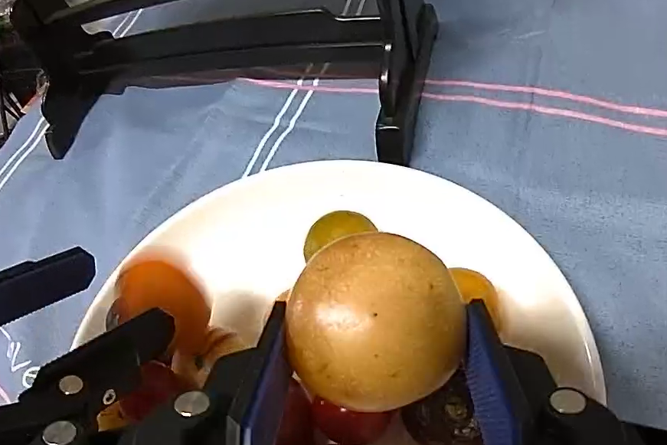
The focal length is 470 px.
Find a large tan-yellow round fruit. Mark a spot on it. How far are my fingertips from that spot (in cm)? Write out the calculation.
Where the fingertips would meet: at (385, 324), depth ≈ 12.9 cm
Large tan-yellow round fruit: at (373, 310), depth ≈ 10.1 cm
Ahead = object depth − fingertip depth = 10.1 − 12.9 = -2.8 cm
Right of the fingertips ≈ -0.3 cm
Down from the fingertips ≈ -1.1 cm
Distance = √(ahead² + right² + down²) = √((-2.8)² + (-0.3)² + (-1.1)²) = 3.0 cm
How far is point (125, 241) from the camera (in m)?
0.282
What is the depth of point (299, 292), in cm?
11.1
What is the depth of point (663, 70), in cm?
26.3
